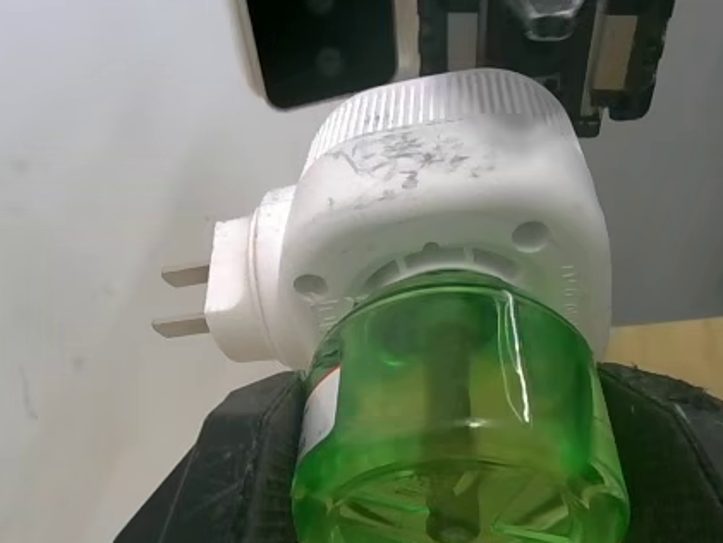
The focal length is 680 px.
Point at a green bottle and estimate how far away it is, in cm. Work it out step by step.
Pixel: (457, 483)
Endpoints: (294, 480), (602, 406)
Span in pixels = sqrt((602 - 294)^2 + (480 - 406)^2) = 317 px
Physical span ≈ 3.8 cm
Depth = focal length * physical span / span in pixels = 680 * 3.8 / 317 = 8.2 cm
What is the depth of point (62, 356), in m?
0.33
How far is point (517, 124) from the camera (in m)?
0.11
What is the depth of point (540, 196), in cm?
9.7
